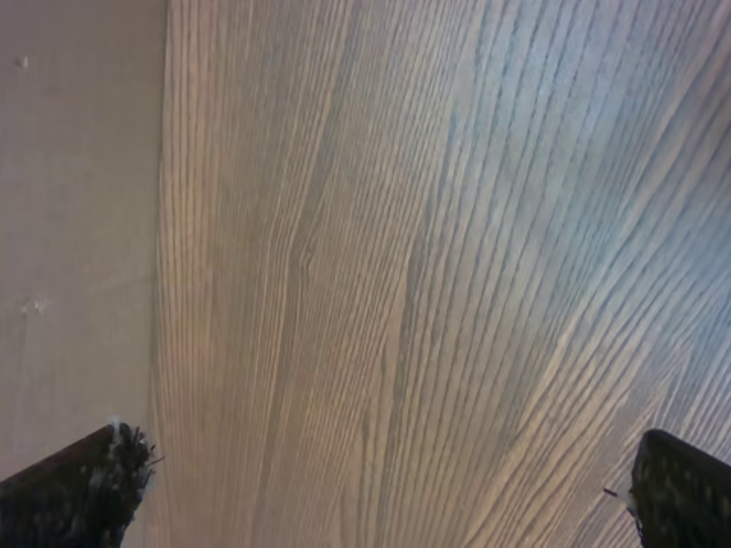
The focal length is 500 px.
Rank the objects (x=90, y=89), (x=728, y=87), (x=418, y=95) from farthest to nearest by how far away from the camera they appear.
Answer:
(x=90, y=89)
(x=418, y=95)
(x=728, y=87)

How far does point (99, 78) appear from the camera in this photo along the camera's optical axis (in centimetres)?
38.5

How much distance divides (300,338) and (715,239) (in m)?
0.317

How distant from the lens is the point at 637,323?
30.4cm

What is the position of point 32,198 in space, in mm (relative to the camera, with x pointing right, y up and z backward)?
(-248, 57, -383)

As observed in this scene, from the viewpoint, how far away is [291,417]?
0.475 m

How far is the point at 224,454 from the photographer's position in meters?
0.539

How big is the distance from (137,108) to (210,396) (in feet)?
0.932

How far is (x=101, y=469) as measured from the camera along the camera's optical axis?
83mm

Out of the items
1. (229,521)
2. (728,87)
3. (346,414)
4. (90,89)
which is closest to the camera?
(728,87)

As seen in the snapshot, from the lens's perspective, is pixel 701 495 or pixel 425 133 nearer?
pixel 701 495

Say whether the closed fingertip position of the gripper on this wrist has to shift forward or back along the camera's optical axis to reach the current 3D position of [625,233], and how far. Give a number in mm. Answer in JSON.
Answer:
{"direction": "forward", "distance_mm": 197}

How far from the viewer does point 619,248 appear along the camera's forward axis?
0.971 ft

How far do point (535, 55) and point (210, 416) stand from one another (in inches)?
17.90

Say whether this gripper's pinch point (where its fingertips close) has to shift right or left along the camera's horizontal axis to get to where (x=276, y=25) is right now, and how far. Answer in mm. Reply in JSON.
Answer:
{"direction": "left", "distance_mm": 70}

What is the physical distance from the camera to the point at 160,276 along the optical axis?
500mm

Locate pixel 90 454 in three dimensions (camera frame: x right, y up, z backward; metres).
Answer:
(-0.043, -0.029, -0.081)

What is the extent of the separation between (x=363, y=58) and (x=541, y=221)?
0.163 metres

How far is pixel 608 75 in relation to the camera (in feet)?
0.892

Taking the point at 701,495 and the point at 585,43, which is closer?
the point at 701,495

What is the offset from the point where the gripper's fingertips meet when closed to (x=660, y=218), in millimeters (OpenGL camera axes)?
(169, 67, -186)

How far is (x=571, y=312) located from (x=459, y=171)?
12.1 centimetres

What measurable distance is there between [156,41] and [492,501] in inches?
18.25

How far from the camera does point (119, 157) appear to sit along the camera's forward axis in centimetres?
42.4

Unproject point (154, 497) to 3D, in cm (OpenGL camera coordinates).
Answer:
(-26.1, -27.8, -63.0)

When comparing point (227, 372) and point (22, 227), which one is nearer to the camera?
point (22, 227)

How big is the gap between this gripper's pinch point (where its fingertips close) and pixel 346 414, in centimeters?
35.9
